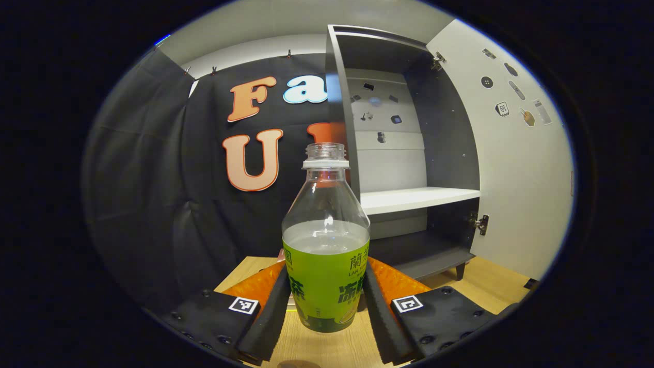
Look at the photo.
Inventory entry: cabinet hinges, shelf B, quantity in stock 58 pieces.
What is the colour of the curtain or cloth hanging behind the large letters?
The hanging cloth is black.
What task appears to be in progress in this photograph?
Gripping and moving an object
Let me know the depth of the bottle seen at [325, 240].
Roughly 9.3 centimeters
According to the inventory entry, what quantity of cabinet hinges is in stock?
58 pieces
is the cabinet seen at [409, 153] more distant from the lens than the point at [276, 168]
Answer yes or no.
No
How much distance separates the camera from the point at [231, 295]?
Roughly 6.7 centimeters
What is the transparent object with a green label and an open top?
A plastic bottle
